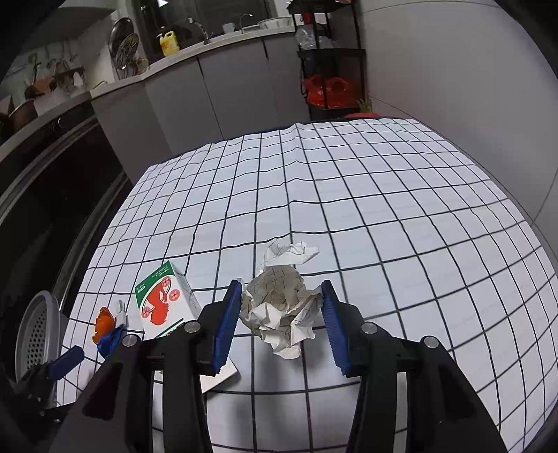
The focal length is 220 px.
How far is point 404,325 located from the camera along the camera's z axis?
0.440 feet

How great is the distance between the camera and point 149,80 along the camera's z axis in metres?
0.794

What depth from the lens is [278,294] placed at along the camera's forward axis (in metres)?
0.105

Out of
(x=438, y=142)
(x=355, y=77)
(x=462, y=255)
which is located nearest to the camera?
(x=462, y=255)

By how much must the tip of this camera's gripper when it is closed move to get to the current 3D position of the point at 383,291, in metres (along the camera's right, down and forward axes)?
(0.084, 0.007, 0.028)

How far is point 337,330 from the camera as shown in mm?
79

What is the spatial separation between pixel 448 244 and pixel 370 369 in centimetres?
18.8

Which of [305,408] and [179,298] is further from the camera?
[179,298]

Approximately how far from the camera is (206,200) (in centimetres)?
29.1

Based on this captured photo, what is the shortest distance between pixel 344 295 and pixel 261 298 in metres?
0.086

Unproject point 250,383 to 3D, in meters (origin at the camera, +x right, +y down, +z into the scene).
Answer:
(-0.021, 0.105, 0.128)

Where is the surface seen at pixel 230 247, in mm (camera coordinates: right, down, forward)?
(-52, 10, 220)

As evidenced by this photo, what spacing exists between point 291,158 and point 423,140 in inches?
10.49

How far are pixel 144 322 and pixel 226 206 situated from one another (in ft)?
0.567

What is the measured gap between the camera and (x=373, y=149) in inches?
12.09

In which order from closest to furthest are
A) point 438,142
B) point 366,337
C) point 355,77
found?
1. point 366,337
2. point 438,142
3. point 355,77

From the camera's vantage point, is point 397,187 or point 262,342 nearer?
point 262,342

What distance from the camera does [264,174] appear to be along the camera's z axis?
303 millimetres

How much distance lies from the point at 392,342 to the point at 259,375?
4.22 inches

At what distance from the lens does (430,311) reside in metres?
0.134

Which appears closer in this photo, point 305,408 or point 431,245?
point 305,408

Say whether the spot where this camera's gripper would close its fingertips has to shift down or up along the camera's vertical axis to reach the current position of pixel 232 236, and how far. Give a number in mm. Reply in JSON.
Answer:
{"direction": "up", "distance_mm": 38}

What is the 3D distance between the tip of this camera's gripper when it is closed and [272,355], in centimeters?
5.1

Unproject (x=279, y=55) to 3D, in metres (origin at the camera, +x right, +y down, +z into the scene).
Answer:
(0.000, -0.959, 0.821)

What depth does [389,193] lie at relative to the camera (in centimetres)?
23.2

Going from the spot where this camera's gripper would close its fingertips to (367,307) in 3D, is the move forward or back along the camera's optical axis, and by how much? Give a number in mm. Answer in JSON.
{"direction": "forward", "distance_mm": 22}

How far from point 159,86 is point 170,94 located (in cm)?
9.3
